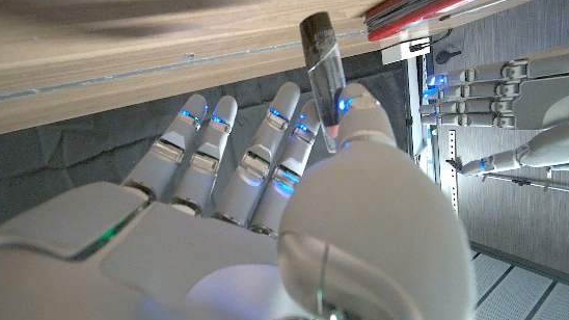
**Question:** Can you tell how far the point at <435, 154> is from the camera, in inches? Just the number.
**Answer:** 78.6

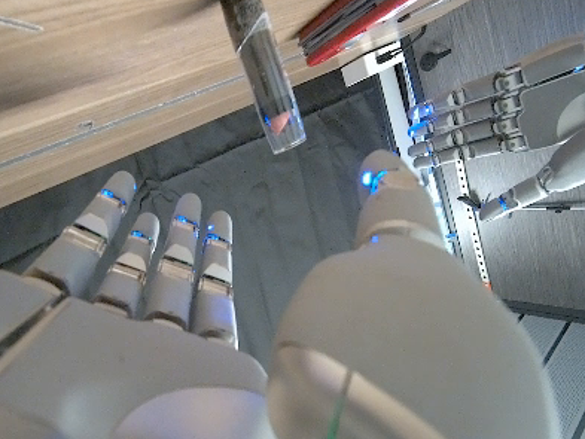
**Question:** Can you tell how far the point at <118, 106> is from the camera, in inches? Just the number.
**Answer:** 9.8

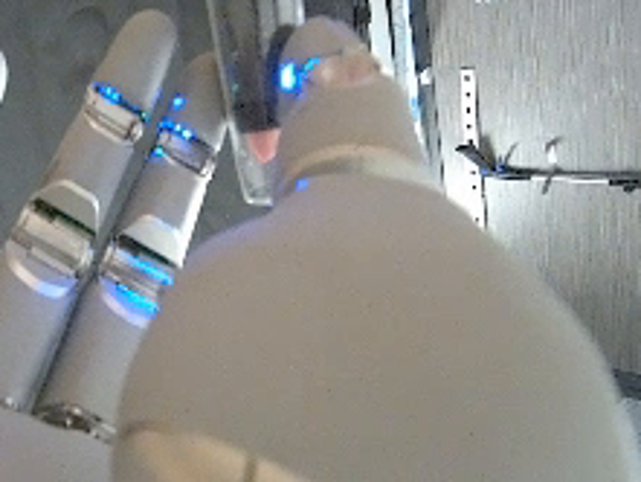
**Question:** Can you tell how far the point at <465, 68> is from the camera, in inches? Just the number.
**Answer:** 84.3

